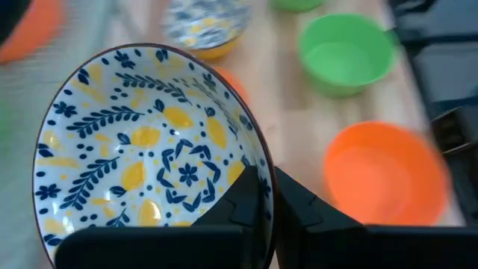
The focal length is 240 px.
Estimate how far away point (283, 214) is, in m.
0.08
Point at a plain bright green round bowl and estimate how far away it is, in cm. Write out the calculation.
Pixel: (346, 45)
Endpoints: (309, 72), (382, 29)
Apparent size = sqrt((382 - 309)^2 + (72 - 29)^2) = 85 px
Physical size: about 11.5 cm
Distance = focal length * physical size / apparent size = 240 * 11.5 / 85 = 32.5 cm
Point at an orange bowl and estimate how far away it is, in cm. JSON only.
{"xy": [385, 171], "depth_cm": 28.1}
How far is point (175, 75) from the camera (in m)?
0.12
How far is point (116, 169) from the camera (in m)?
0.15
